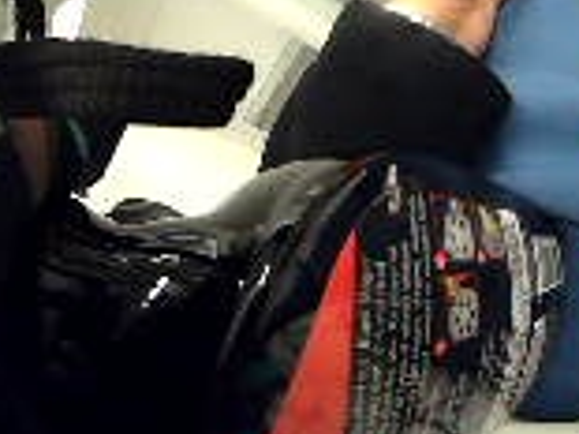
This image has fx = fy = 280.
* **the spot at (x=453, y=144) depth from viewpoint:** 10.6 centimetres.
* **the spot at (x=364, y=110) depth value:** 10.8 centimetres.
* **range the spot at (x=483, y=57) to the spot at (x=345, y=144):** 11.2 centimetres.
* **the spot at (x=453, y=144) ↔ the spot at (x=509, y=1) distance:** 12.1 centimetres.
